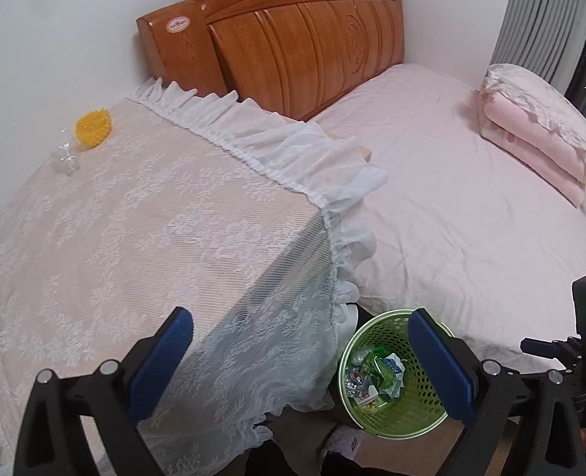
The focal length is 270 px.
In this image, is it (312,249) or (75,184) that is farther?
(75,184)

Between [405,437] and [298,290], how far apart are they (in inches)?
14.32

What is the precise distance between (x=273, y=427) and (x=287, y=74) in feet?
3.85

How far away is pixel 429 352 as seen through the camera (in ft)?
0.28

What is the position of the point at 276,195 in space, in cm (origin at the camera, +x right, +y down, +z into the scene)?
(-1.8, -4.4, 27.7)

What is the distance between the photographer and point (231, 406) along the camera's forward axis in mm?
329

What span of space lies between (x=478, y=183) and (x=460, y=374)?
2.945 ft

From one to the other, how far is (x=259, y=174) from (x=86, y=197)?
0.894 feet

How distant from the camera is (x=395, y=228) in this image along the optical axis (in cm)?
62.7

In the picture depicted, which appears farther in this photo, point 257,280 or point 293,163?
point 293,163

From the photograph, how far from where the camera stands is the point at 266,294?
0.811 ft

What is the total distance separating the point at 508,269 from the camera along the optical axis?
547mm

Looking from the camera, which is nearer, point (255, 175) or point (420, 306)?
point (255, 175)

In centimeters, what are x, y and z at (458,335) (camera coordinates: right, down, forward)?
(37.4, 22.1, 49.0)

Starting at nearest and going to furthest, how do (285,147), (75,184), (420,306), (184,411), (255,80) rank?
(184,411), (285,147), (75,184), (420,306), (255,80)

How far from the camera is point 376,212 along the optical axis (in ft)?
2.14

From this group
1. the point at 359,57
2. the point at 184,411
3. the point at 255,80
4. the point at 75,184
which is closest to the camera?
the point at 184,411

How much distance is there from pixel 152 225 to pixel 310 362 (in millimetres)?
372

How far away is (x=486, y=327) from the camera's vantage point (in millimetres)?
471

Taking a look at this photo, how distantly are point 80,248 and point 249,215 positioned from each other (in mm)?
229

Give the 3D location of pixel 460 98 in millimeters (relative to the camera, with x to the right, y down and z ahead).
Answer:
(877, -747, 1058)

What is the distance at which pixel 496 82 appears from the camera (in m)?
0.68

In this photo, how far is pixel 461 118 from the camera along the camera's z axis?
0.94 metres
